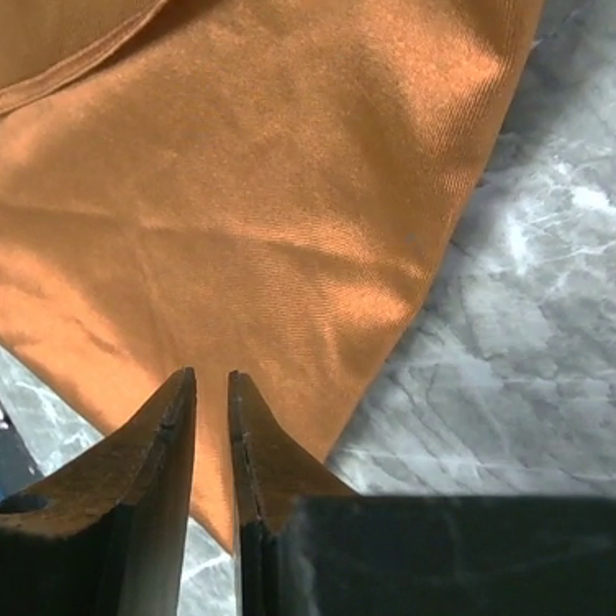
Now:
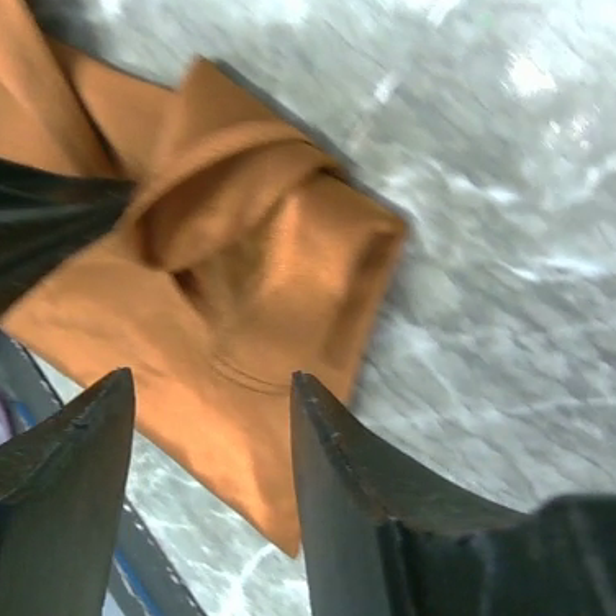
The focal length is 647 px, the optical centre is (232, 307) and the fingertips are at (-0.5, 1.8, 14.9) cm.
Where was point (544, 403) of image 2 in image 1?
out of view
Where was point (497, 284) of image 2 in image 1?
[607, 328]
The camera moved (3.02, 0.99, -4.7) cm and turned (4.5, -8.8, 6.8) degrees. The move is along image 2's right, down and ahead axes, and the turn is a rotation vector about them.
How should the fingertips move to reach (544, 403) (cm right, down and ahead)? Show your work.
Same point in image 1: out of view, so can't triangulate
Depth by eye ≈ 17.0 cm
Right of the camera = (x - centre x) × depth / focal length = (544 - 232) × 17.0 / 647 = 8.2 cm
Down from the camera = (y - centre y) × depth / focal length = (403 - 307) × 17.0 / 647 = 2.5 cm
From the fingertips = (right, down, depth) - fingertips = (8.2, 2.5, 17.0) - (-0.5, 1.8, 14.9) = (8.7, 0.7, 2.1) cm
Between the fingers? no
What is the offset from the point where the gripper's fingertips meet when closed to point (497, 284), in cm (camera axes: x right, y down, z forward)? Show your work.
Same point in image 1: (607, 328)
Lens distortion: small
With the camera's turn undone = (607, 328) rotated by (-4.5, 8.8, -6.8) degrees = (758, 328)
Parallax in x = 758 - 497 = 261 px
Pixels from centre = 758 - 232 = 526 px
Depth = (focal length × move right - pixels from centre × move ahead) / parallax = (647 × 3.02 - 526 × (-4.7)) / 261 = (1953.94 - (-2472.2)) / 261 = 4426.14 / 261 = 17.0 cm
Right of the camera = (x - centre x) × depth / focal length = (497 - 232) × 17.0 / 647 = 7.0 cm
Down from the camera = (y - centre y) × depth / focal length = (284 - 307) × 17.0 / 647 = -0.6 cm
From the fingertips = (right, down, depth) - fingertips = (7.0, -0.6, 17.0) - (-0.5, 1.8, 14.9) = (7.5, -2.4, 2.1) cm
Between the fingers? no
